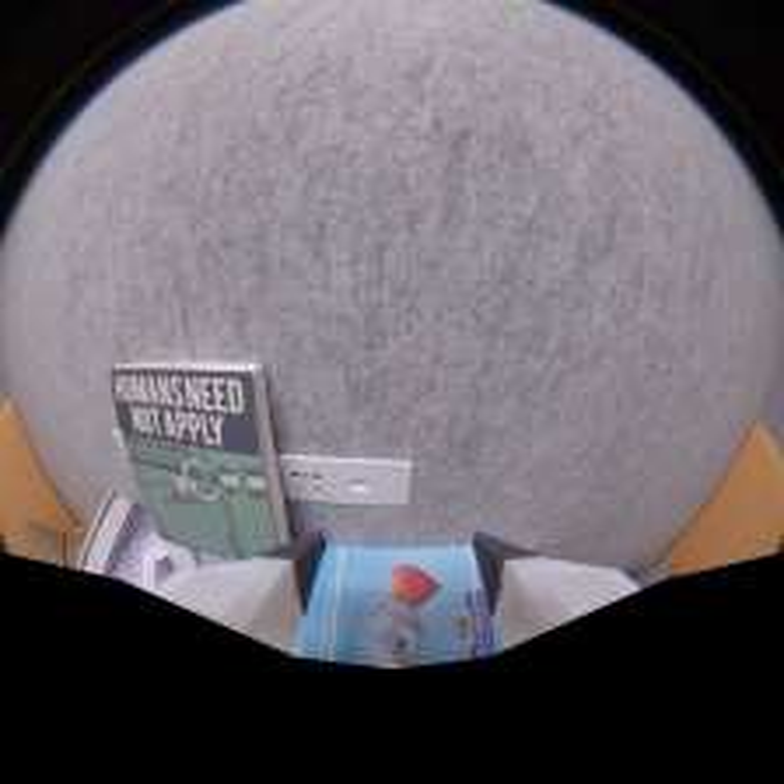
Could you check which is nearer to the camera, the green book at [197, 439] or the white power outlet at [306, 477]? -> The green book
